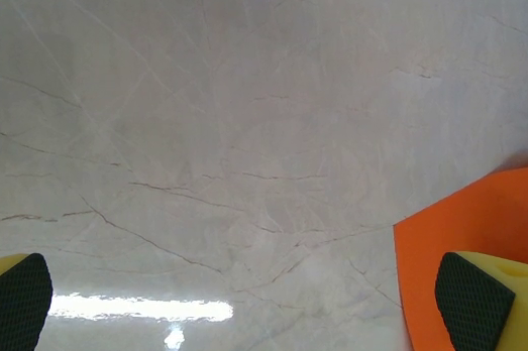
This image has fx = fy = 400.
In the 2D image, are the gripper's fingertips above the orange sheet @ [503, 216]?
no

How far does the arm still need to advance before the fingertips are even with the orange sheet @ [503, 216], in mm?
139mm

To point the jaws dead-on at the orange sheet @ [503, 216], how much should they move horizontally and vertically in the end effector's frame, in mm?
right by 175mm, down by 97mm

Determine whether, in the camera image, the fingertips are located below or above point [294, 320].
above

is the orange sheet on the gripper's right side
yes

